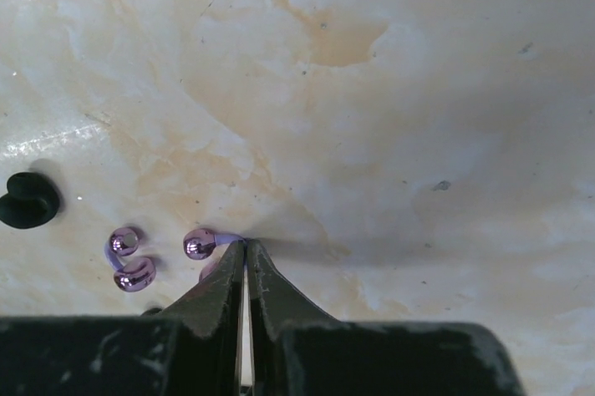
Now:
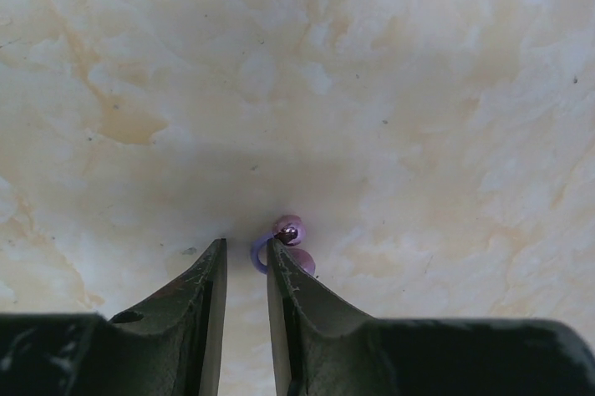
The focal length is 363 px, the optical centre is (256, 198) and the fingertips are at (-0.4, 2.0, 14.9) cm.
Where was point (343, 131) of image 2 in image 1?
out of view
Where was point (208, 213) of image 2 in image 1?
[460, 131]
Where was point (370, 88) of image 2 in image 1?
out of view
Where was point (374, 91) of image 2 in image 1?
out of view
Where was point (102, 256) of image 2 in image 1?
[340, 203]
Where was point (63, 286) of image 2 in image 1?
[308, 239]
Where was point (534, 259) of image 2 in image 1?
out of view
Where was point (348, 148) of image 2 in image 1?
out of view
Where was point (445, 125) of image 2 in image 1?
out of view
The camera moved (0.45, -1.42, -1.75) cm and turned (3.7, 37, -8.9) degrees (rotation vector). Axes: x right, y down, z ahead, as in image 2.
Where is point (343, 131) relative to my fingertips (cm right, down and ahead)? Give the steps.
Match in image 1: out of view, so can't triangulate
Estimated depth ≈ 13.8 cm
Right of the camera = (x - centre x) × depth / focal length = (343 - 256) × 13.8 / 363 = 3.3 cm
Down from the camera = (y - centre y) × depth / focal length = (131 - 198) × 13.8 / 363 = -2.5 cm
From the fingertips = (right, down, depth) - fingertips = (3.3, -2.5, 13.8) - (-0.4, 2.0, 14.9) = (3.7, -4.5, -1.1) cm
Between the fingers? no
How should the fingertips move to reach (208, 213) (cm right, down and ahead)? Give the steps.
Match in image 1: (460, 131)
Lens distortion: small
With the camera's turn undone = (460, 131) rotated by (-3.7, -37, 8.9) degrees = (212, 173)
Parallax in y = 173 - 213 = -40 px
Pixels from centre = 173 - 198 = -25 px
Depth = (focal length × move down - pixels from centre × move ahead) / parallax = (363 × (-1.42) - (-25) × (-1.75)) / (-40) = (-515.46 - 43.75) / (-40) = -559.21 / (-40) = 14.0 cm
Right of the camera = (x - centre x) × depth / focal length = (208 - 256) × 14.0 / 363 = -1.9 cm
Down from the camera = (y - centre y) × depth / focal length = (213 - 198) × 14.0 / 363 = 0.6 cm
From the fingertips = (right, down, depth) - fingertips = (-1.9, 0.6, 14.0) - (-0.4, 2.0, 14.9) = (-1.5, -1.4, -0.9) cm
Between the fingers? maybe
